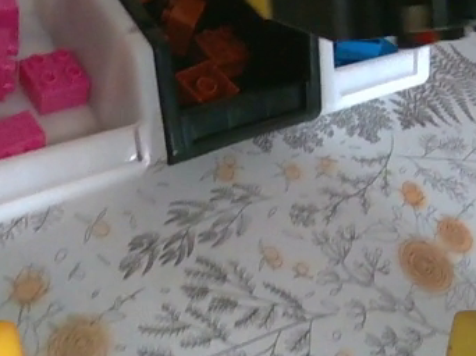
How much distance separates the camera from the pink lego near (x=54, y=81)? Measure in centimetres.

~31.9 cm

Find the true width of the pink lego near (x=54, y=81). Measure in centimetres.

~3.7 cm

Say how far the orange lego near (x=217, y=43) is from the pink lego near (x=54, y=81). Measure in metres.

~0.123 m

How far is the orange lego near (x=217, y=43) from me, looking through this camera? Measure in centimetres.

~38.9 cm

